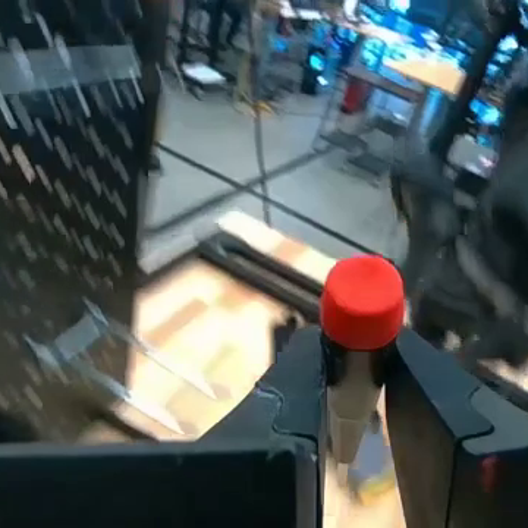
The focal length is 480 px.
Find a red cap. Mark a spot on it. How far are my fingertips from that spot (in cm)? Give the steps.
Where the fingertips would meet: at (360, 352), depth ≈ 11.0 cm
Red cap: at (363, 301), depth ≈ 8.7 cm
Ahead = object depth - fingertip depth = 8.7 - 11.0 = -2.3 cm
Right of the fingertips ≈ -0.2 cm
Down from the fingertips ≈ -1.3 cm
Total distance = √(ahead² + right² + down²) = √((-2.3)² + (-0.2)² + (-1.3)²) = 2.6 cm
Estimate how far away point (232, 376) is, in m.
0.574
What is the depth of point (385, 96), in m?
3.881
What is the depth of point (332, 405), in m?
0.105
